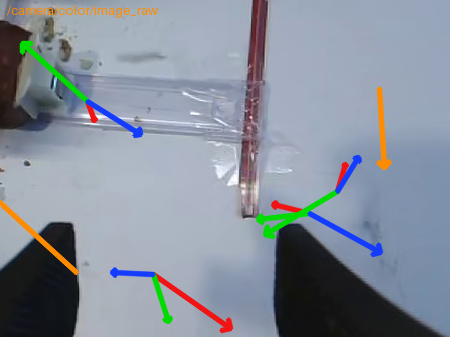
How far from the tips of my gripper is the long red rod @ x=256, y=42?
roughly 0.235 meters
